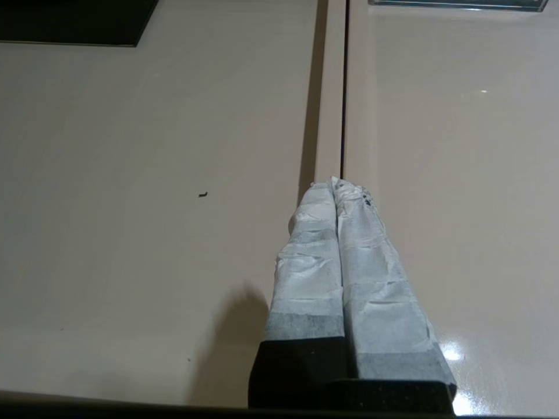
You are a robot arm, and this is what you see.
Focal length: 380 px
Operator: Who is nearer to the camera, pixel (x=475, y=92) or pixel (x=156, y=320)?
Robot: pixel (x=156, y=320)
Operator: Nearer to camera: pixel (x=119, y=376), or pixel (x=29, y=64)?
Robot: pixel (x=119, y=376)
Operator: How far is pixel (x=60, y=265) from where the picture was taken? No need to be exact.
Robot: about 0.24 meters
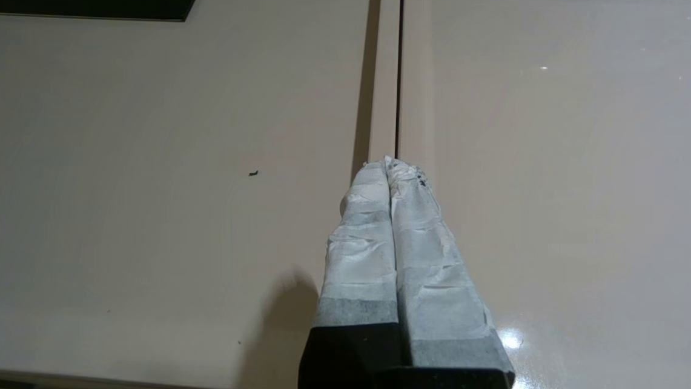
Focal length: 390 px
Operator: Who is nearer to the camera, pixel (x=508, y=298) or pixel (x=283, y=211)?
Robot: pixel (x=508, y=298)
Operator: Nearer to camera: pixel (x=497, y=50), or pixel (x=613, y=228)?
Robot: pixel (x=613, y=228)
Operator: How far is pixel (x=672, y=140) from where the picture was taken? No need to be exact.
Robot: about 0.25 meters
